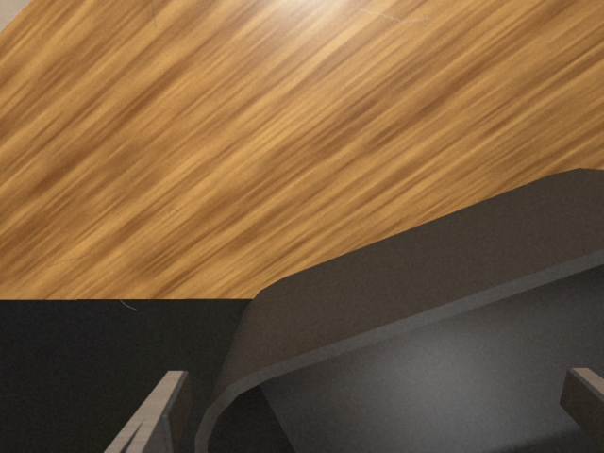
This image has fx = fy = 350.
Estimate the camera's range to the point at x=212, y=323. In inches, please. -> It's 8.7 inches away.
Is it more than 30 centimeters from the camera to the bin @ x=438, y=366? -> No
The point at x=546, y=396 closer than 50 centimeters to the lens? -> Yes
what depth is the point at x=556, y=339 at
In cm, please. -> I'd estimate 21.1 centimeters.
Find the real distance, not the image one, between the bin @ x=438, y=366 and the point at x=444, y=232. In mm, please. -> 96 millimeters or so.
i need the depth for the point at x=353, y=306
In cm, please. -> It's about 14.6 centimeters away.
